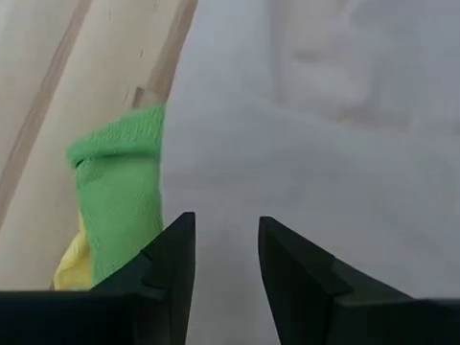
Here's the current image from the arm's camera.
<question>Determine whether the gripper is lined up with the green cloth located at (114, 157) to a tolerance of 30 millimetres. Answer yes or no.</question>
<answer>No</answer>
